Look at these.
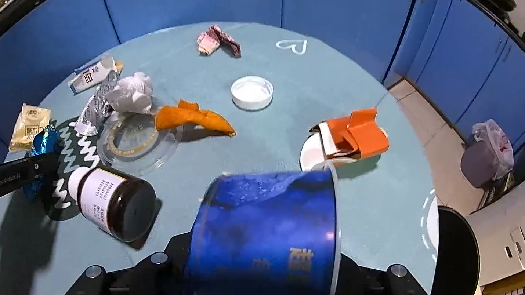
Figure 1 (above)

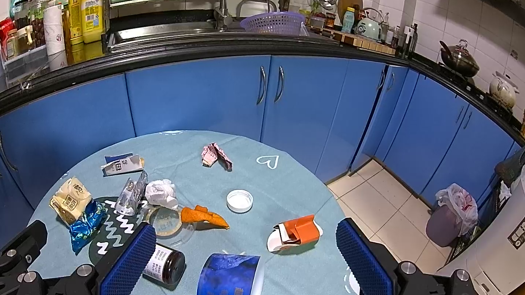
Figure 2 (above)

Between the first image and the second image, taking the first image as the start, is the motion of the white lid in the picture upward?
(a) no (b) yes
a

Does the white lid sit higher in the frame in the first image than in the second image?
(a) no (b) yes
b

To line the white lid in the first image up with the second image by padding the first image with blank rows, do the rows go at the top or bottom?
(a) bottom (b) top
b

